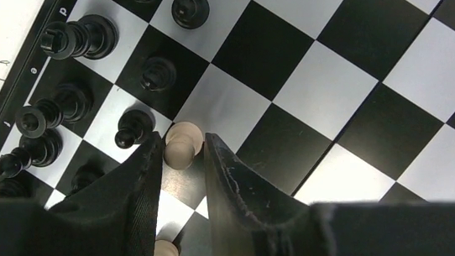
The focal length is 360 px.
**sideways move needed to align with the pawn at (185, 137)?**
The side-to-side move that centers the gripper on the pawn at (185, 137) is 1 mm to the right.

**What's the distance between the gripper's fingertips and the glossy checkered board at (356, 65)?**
The straight-line distance between the gripper tips and the glossy checkered board is 78 mm.

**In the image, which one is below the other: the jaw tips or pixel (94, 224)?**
Pixel (94, 224) appears below the jaw tips in the image.

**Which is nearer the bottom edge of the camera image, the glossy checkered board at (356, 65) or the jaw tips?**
The jaw tips are closer to the bottom edge than the glossy checkered board at (356, 65).

